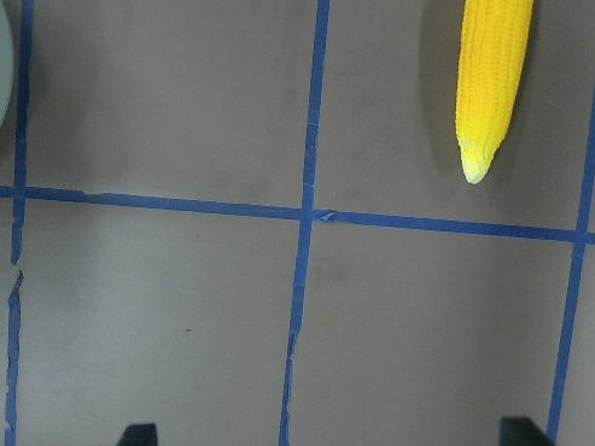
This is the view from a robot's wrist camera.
Input: What distance is the spot at [76, 10] from the camera at in inches?
Output: roughly 18.0 inches
Input: How far is the spot at [76, 10] to the spot at [353, 28] in inches?
Output: roughly 9.0 inches
Input: How far is the spot at [46, 89] from where the picture was taken in inches?
Output: roughly 18.3 inches
Input: If I'm looking through this camera, how far away is the spot at [582, 124] in inches?
Output: roughly 18.7 inches
Input: Estimate the distance between the camera and the spot at [353, 28]. I need it in inches.
Output: roughly 18.2 inches
Input: The spot at [379, 307] — depth in inches?
Output: roughly 19.3 inches
